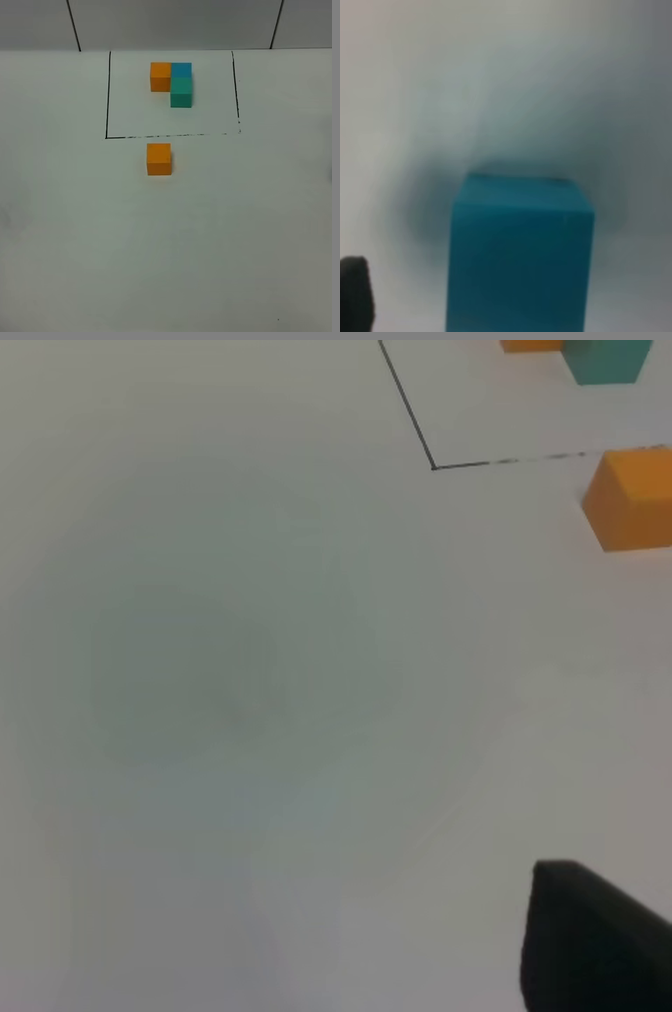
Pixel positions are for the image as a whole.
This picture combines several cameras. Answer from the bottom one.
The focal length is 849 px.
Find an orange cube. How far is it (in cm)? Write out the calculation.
Position in the image: (633, 498)
Opposite edges: (627, 449), (627, 550)
Apparent span = 550 - 449 = 101 px
Real span ≈ 5.6 cm
Distance = focal length × real span / apparent span = 849 × 5.6 / 101 = 47.1 cm
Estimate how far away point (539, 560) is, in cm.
48.2
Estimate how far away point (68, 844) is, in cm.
37.7
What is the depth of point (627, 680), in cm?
43.2
